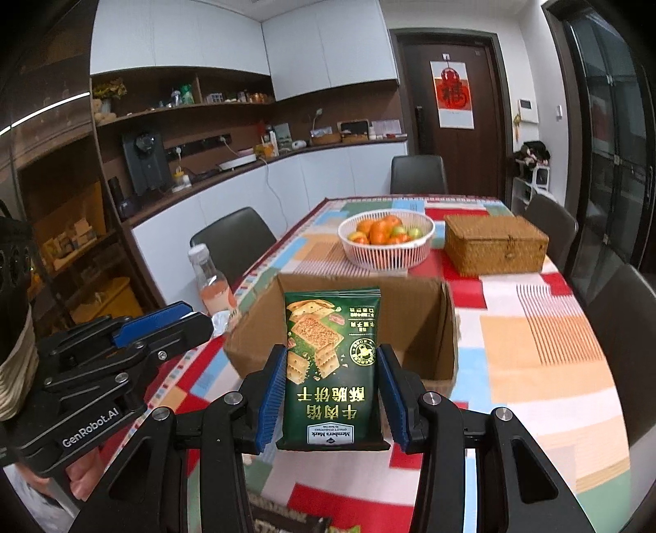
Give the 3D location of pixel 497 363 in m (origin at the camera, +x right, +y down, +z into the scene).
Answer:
(0.261, 0.128, 0.323)

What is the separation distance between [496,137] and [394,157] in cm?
119.1

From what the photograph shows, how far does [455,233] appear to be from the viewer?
50.5 centimetres

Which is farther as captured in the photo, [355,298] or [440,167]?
[440,167]

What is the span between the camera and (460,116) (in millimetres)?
1710

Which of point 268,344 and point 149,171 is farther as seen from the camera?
point 149,171

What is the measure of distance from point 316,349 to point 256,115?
252.1 cm

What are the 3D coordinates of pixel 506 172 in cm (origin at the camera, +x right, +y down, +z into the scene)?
(156.7, -98.5, 170.3)

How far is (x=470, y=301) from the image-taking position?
454 millimetres

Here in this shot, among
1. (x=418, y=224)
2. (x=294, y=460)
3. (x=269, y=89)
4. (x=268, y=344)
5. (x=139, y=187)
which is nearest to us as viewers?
(x=294, y=460)

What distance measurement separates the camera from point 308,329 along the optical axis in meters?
0.117

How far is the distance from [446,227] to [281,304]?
0.459m

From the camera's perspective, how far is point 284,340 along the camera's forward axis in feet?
1.232

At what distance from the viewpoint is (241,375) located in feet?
0.876

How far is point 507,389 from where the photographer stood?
281 mm

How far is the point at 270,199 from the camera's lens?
5.323ft

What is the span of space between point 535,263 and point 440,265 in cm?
25.7

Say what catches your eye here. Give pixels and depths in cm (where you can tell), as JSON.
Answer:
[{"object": "green cracker packet", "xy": [332, 349], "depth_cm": 11.1}, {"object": "box", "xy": [447, 328]}]
